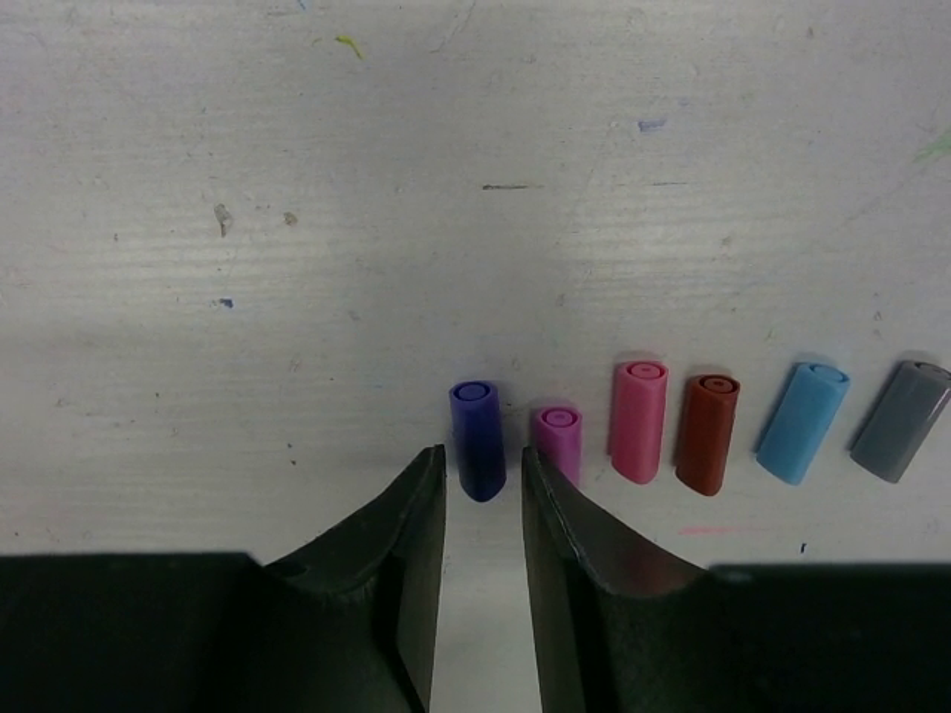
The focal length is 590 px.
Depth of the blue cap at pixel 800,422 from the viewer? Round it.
Roughly 0.15 m.
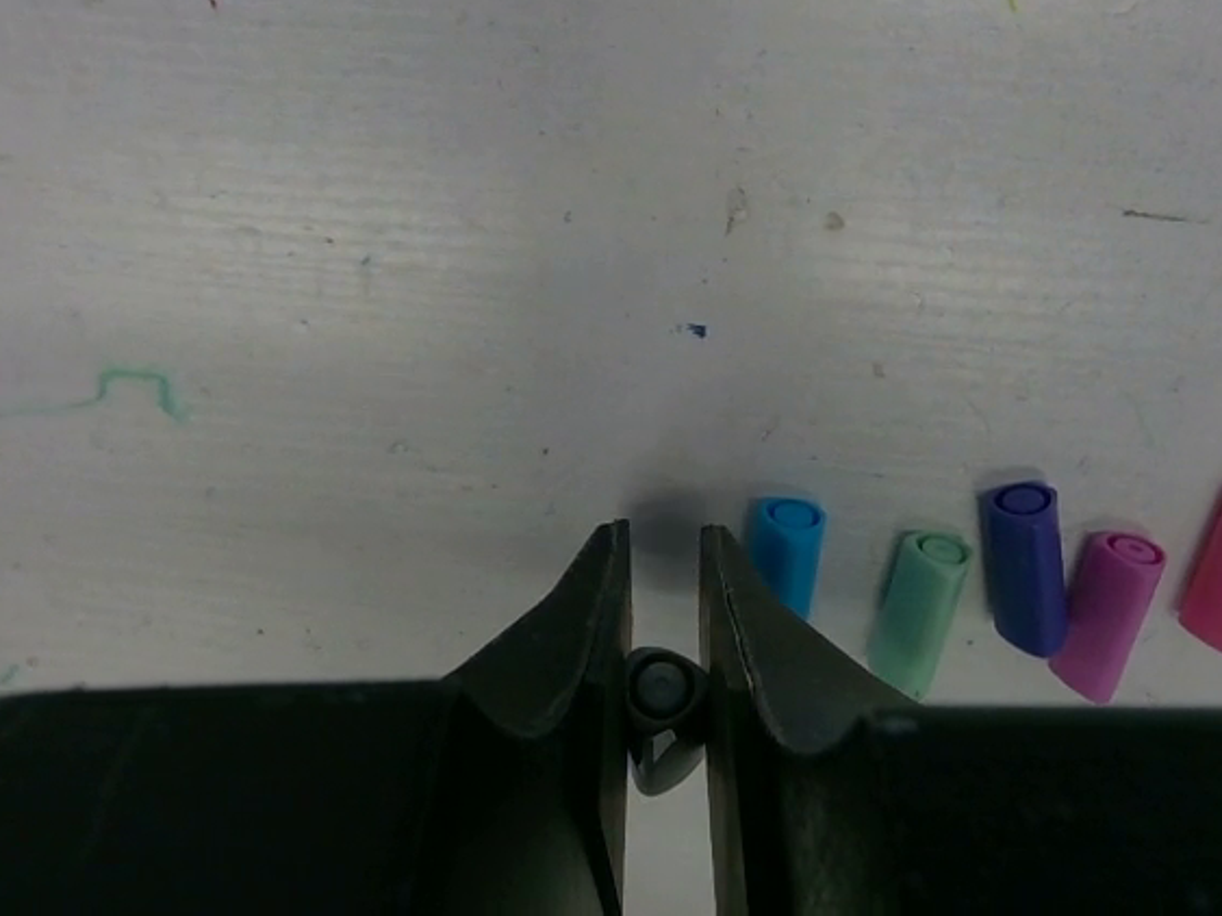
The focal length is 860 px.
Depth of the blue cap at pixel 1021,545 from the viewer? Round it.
Roughly 0.15 m.
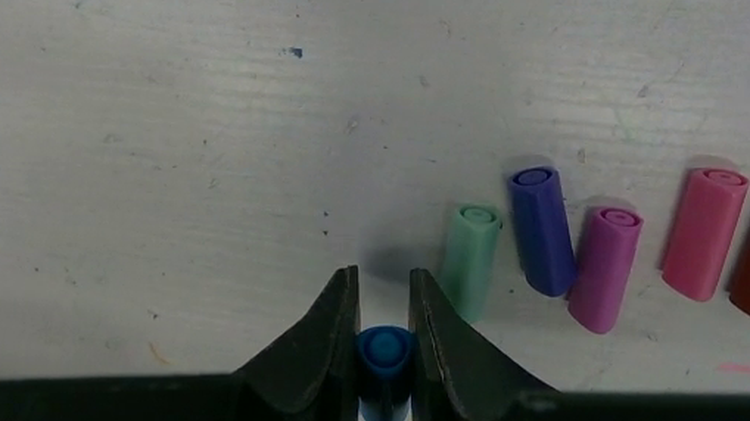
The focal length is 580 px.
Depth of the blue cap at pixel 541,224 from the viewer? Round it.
Roughly 0.14 m.
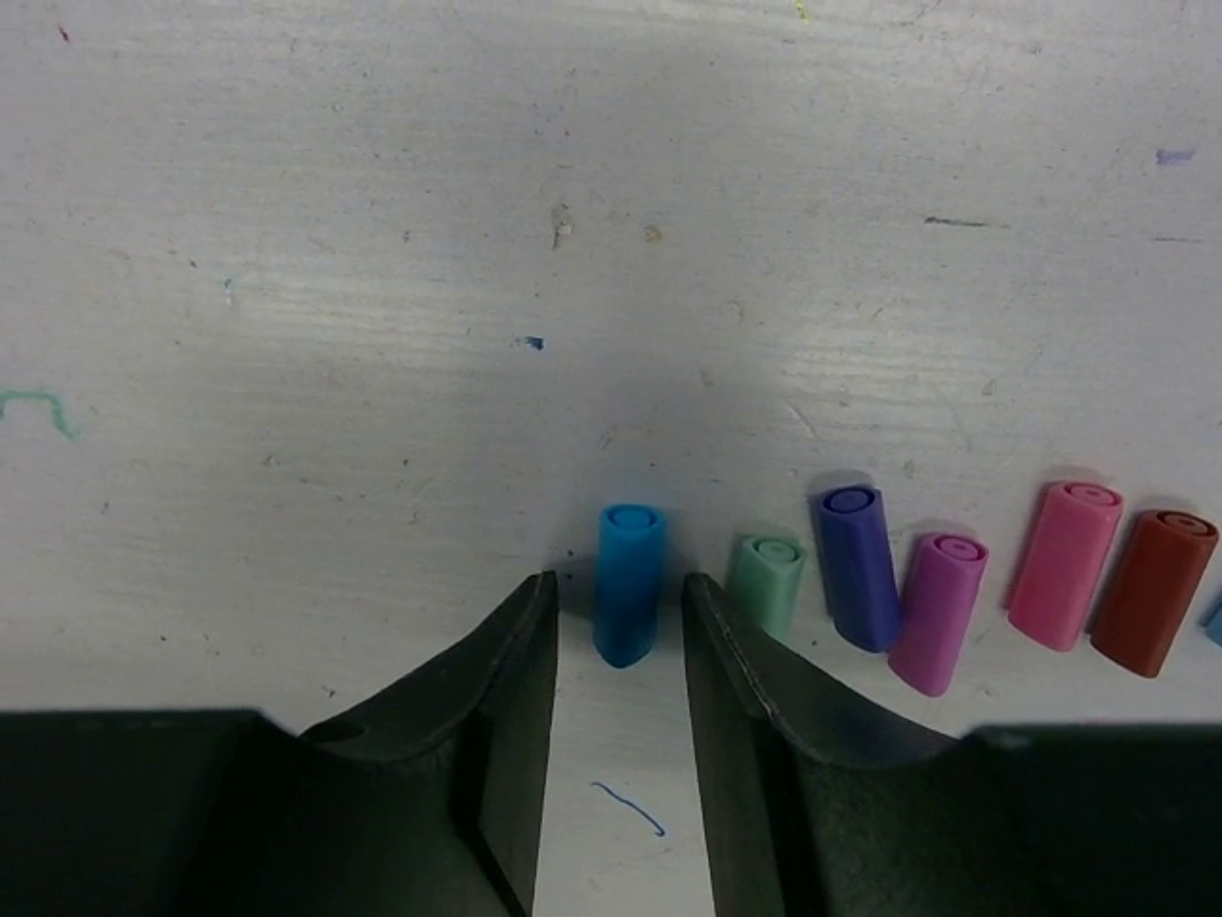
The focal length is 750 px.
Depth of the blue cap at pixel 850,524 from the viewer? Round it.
Roughly 0.13 m.
